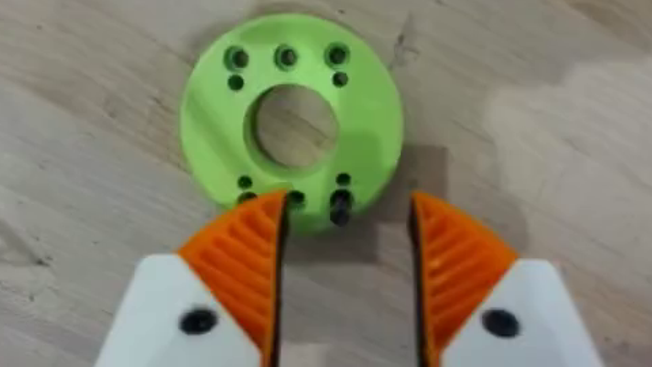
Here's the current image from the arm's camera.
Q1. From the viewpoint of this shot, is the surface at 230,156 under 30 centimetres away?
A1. yes

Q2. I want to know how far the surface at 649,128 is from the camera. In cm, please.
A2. 20.9 centimetres, roughly.

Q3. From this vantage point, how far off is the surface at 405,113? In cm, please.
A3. Somewhere near 21.2 centimetres.

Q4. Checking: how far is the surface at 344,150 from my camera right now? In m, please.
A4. Its depth is about 0.197 metres.

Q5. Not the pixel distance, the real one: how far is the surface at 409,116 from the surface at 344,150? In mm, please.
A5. Close to 36 millimetres.

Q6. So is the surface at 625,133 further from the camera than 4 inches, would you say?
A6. yes

